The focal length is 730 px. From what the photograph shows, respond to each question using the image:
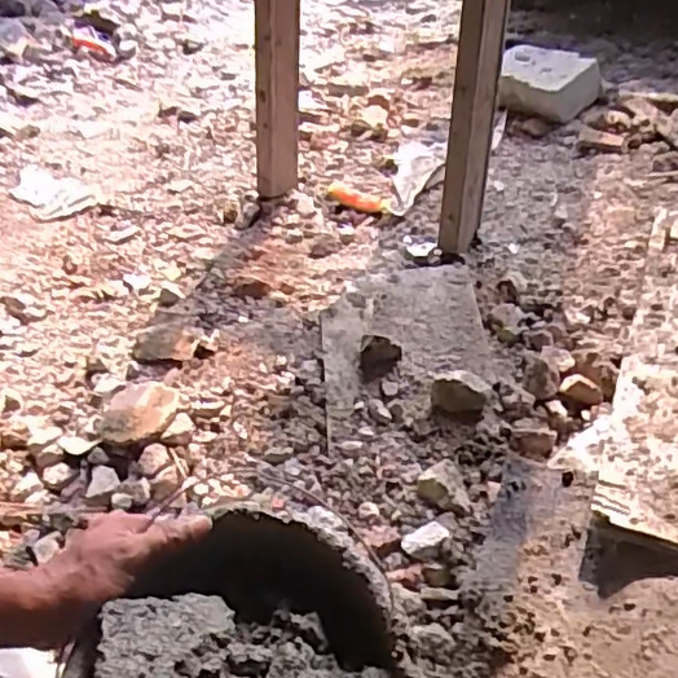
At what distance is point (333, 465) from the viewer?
827mm

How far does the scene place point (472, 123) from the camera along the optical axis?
3.139 feet

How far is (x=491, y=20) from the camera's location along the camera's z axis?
87.2 centimetres

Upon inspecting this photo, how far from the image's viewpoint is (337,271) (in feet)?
3.445

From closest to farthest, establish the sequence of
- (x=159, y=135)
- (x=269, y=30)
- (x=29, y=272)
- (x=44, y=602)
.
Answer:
1. (x=44, y=602)
2. (x=269, y=30)
3. (x=29, y=272)
4. (x=159, y=135)

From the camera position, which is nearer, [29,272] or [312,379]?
[312,379]

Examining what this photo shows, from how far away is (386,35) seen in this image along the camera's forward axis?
4.846 ft

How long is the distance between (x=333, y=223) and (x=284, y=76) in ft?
0.744

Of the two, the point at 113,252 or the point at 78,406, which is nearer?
the point at 78,406

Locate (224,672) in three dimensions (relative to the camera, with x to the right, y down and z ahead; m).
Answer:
(-0.076, 0.222, 0.485)

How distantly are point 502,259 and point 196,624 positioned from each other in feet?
2.251

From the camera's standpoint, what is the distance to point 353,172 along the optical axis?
122.9 cm

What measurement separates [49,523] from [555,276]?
2.302 ft

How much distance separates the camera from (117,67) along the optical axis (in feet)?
4.985

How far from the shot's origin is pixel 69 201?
4.132 feet

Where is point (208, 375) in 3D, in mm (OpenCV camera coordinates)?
(-165, 47, 928)

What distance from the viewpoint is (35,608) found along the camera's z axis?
0.485 meters

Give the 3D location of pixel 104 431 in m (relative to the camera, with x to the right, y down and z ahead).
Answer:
(-0.282, 0.111, 0.876)

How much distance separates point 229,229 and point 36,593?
76.1 cm

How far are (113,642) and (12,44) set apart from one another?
1483 mm

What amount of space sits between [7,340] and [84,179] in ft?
1.297

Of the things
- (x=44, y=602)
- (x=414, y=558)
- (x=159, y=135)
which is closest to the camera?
(x=44, y=602)

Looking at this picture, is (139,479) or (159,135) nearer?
(139,479)
